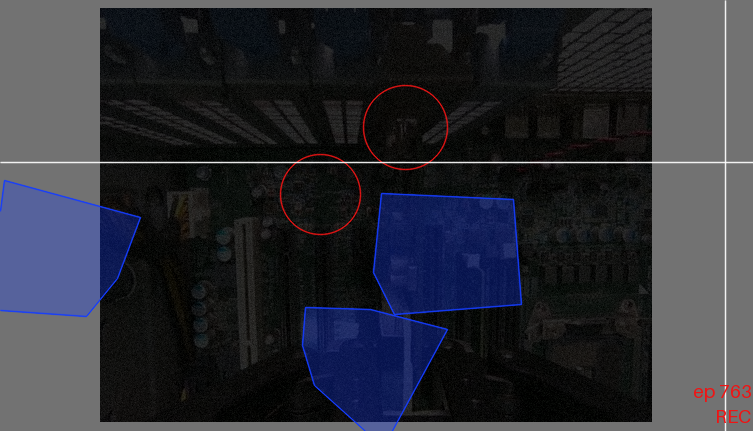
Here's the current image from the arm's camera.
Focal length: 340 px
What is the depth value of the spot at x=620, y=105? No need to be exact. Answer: 17cm
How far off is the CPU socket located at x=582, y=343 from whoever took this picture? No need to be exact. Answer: 20cm
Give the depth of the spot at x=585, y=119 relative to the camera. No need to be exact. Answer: 17cm
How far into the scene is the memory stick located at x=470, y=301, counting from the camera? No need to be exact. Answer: 18cm
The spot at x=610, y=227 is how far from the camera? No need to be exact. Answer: 20cm
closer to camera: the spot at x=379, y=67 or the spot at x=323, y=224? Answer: the spot at x=379, y=67
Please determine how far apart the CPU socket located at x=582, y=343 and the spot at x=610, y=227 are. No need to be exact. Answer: 7cm
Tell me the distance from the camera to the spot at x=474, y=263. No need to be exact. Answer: 18cm
